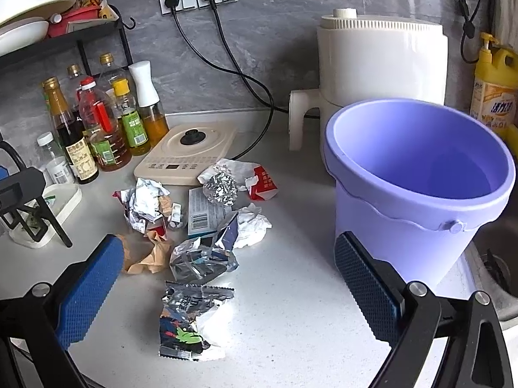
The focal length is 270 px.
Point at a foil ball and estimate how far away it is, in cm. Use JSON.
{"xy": [220, 189], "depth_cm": 36.1}
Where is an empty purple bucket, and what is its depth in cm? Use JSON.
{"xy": [417, 181], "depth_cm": 28.3}
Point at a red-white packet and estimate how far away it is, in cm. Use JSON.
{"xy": [262, 188], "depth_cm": 41.9}
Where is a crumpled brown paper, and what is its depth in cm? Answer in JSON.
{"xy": [151, 259], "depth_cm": 29.7}
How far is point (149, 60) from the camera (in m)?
0.605
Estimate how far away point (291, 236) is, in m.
0.337
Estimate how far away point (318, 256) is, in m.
0.299
